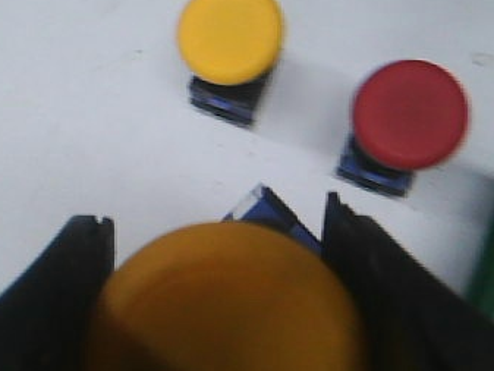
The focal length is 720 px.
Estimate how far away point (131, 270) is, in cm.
10.2
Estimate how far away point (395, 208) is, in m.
0.302
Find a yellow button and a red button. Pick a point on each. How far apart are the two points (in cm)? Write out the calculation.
Yellow button: at (227, 358), depth ≈ 9.4 cm
Red button: at (406, 116), depth ≈ 23.6 cm
Difference across the image ≈ 6.7 cm
Depth difference = 23.6 − 9.4 = 14.2 cm
Straight-line distance = √(difference across the image² + depth difference²) = √(6.7² + 14.2²) = 15.7 cm
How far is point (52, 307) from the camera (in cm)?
8.8
